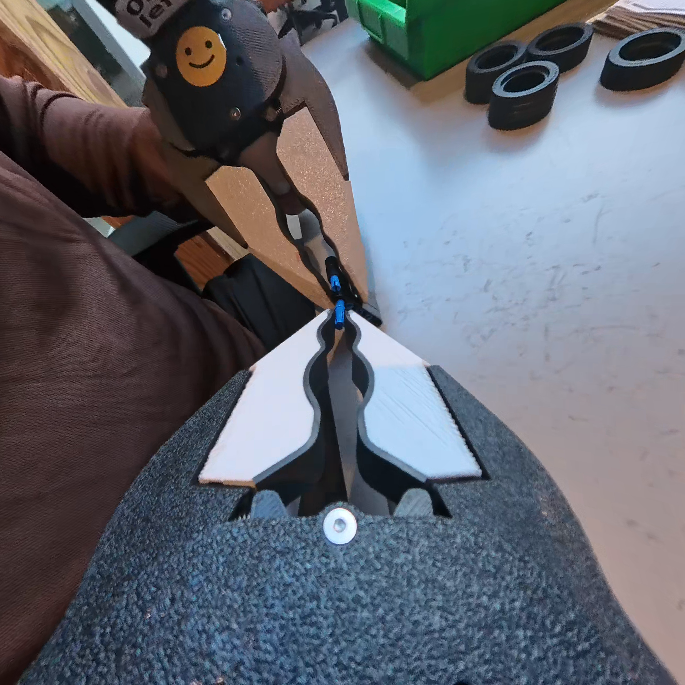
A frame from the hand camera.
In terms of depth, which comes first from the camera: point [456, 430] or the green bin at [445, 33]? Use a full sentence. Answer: Of point [456, 430] and the green bin at [445, 33], the one in front from the camera's view is point [456, 430].
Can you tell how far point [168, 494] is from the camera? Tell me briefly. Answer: Along the camera's viewing axis, point [168, 494] is 6.0 cm out.
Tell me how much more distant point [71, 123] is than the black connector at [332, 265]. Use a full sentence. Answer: With the black connector at [332, 265] set to zero depth, point [71, 123] sits at 8.3 cm.
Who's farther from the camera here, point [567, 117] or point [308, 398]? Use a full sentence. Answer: In this photo, of point [567, 117] and point [308, 398], the more distant one is point [567, 117].
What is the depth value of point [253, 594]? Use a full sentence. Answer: In this image, the depth of point [253, 594] is roughly 4.4 cm.
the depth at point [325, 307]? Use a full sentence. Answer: Relative to the camera, point [325, 307] sits at a depth of 16.2 cm.
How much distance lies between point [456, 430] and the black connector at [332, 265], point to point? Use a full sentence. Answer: The 3D distance between point [456, 430] and the black connector at [332, 265] comes to 11.4 cm.
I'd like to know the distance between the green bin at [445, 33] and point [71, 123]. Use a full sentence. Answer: The estimated distance from point [71, 123] to the green bin at [445, 33] is 33.6 cm.
